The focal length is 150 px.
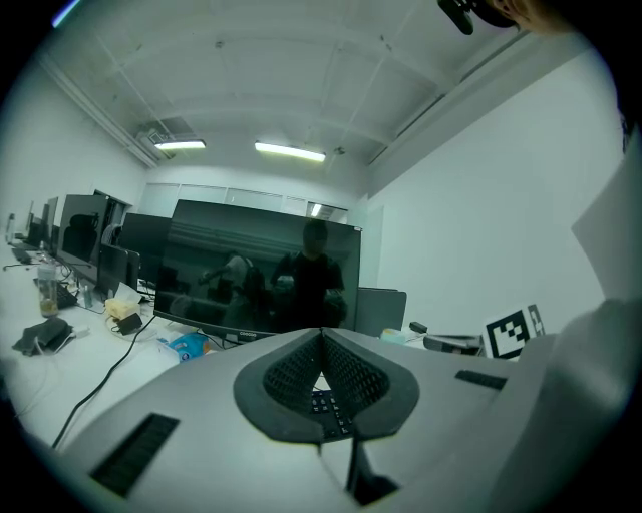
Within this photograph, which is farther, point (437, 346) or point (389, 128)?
point (389, 128)

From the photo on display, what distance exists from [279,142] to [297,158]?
0.650 m

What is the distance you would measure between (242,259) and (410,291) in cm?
189.4

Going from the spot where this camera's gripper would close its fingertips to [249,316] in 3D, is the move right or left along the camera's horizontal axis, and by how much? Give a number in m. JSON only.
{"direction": "left", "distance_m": 0.212}

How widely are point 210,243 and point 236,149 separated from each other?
159.05 inches

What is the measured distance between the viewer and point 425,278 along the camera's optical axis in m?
1.508

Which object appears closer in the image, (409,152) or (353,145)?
(409,152)

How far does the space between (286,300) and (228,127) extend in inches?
173.58

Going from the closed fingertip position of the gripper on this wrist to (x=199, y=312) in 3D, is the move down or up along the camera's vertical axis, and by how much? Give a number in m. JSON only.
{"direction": "down", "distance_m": 0.112}

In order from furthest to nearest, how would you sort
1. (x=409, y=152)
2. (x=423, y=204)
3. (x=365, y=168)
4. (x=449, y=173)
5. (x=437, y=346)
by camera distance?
(x=365, y=168) > (x=409, y=152) > (x=423, y=204) > (x=449, y=173) > (x=437, y=346)

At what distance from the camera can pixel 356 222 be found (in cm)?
336.2

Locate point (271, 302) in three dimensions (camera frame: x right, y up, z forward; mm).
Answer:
(-143, -135, 416)

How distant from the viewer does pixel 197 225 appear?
38.7 cm

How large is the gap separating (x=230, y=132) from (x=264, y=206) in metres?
2.211

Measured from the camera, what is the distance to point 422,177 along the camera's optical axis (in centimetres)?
171.5

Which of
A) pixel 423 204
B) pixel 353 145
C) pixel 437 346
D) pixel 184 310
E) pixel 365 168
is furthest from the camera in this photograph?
pixel 365 168

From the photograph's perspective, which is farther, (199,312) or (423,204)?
(423,204)

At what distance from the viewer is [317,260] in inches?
18.34

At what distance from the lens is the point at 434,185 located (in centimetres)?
151.1

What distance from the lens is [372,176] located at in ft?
11.530

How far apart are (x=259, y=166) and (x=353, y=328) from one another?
3.877 meters

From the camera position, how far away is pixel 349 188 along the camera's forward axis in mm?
3604

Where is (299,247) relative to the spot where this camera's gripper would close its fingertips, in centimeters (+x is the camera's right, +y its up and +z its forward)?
(-7.4, 7.7, 34.8)

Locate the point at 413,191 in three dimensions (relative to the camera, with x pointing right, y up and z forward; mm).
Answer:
(1328, 916, 1879)

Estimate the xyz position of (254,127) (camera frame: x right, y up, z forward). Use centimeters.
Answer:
(-153.6, 295.9, 270.9)

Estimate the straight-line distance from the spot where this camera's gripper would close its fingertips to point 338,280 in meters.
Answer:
0.369

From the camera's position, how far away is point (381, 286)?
2275mm
